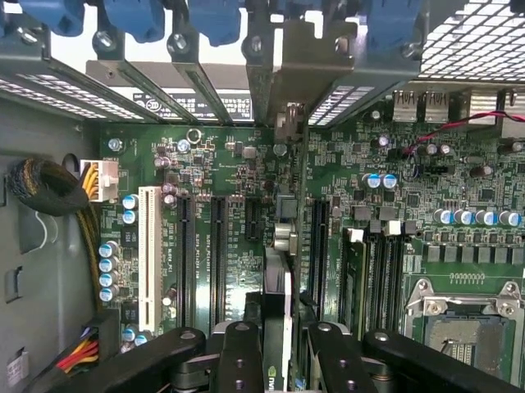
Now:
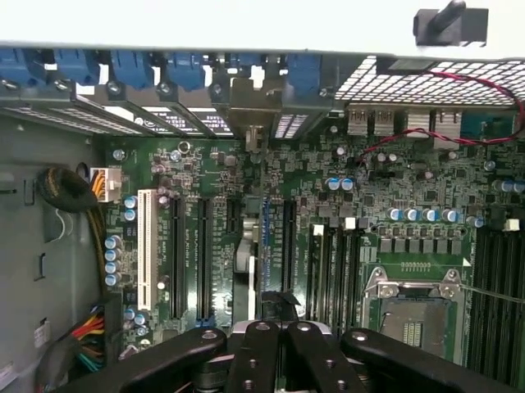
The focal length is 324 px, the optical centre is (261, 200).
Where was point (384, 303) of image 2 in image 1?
[430, 321]
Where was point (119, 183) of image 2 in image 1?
[116, 179]
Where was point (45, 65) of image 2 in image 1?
[4, 5]
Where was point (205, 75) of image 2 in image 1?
[241, 21]
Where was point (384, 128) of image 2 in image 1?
[436, 113]
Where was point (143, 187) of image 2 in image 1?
[144, 184]
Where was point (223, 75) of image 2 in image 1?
[264, 25]
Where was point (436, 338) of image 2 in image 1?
[491, 363]
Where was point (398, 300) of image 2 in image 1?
[446, 317]
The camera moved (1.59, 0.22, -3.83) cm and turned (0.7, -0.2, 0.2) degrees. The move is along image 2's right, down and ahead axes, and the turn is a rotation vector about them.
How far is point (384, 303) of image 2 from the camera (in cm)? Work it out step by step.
Match in image 1: (430, 321)
Lens distortion: small
Without the rotation = (430, 321) rotated by (-0.7, 0.2, -0.2) degrees = (433, 325)
Disparity in x = 433 - 384 = 49 px
Pixels from centre = 433 - 261 = 172 px
Depth = (focal length · move right - pixels from centre · move ahead) / disparity = (324 · 1.59 - 172 · (-3.83)) / 49 = (515.16 - (-658.76)) / 49 = 1173.92 / 49 = 24.0 cm
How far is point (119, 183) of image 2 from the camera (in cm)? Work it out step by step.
Match in image 1: (116, 179)
Lens distortion: small
Without the rotation = (116, 179) rotated by (-0.7, 0.2, -0.2) degrees = (117, 184)
Disparity in x = 117 - 119 = -2 px, too small to triangulate
Depth ≈ 22.9 cm
